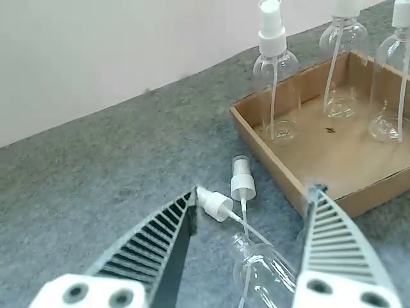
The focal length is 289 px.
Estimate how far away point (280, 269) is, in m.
0.22
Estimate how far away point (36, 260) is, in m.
0.30
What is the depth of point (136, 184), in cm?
33.1
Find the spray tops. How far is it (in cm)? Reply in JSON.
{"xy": [215, 204], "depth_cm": 25.9}
